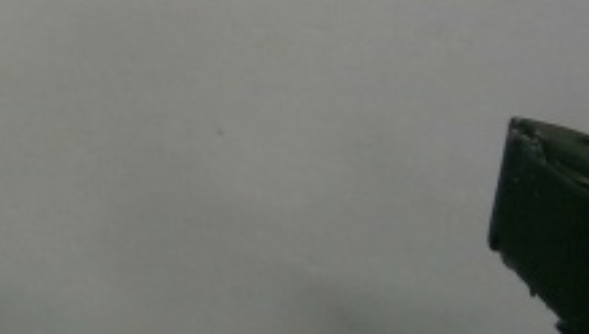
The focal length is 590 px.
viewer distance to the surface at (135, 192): 14cm
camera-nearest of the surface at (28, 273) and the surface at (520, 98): the surface at (28, 273)
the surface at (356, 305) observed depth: 13cm
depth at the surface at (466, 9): 18cm
